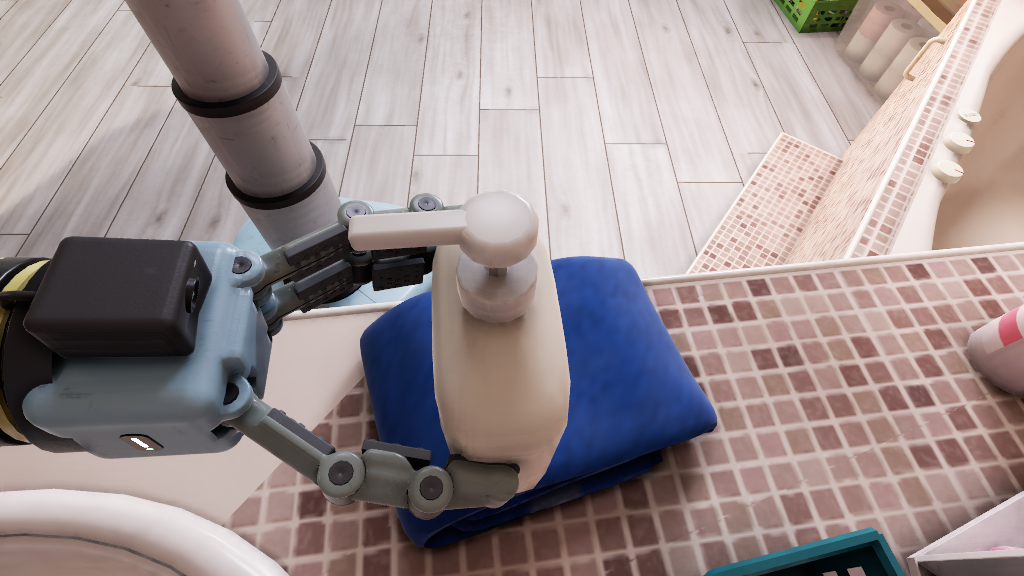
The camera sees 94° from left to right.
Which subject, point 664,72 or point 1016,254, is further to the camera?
point 664,72

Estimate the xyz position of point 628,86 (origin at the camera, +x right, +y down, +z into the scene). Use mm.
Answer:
(451, -781, 1869)

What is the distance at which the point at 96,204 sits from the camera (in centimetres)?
150.2

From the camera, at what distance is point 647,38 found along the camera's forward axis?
6.695ft

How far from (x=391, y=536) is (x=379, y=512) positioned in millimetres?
18

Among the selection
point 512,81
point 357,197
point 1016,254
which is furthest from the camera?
point 512,81

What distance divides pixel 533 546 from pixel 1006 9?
5.176 ft

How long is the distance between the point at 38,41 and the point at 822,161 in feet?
9.732

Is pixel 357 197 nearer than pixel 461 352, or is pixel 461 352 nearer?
pixel 461 352

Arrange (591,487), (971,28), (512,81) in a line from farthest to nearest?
(512,81), (971,28), (591,487)

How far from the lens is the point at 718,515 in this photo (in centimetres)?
33.3

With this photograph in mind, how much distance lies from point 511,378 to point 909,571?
34.6 centimetres

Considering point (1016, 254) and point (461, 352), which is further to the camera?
point (1016, 254)

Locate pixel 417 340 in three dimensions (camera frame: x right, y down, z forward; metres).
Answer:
(-0.066, 0.037, 0.338)

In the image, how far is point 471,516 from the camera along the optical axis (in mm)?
297

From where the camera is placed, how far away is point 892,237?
76.1 centimetres

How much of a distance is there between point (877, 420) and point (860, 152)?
1.251m

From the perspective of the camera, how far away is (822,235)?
1.054 m

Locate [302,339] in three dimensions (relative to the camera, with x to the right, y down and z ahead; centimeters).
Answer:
(-17.2, 4.2, 39.5)

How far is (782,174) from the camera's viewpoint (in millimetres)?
1502

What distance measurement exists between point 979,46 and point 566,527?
138.0cm

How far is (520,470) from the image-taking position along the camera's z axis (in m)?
0.189

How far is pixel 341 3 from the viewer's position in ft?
6.968
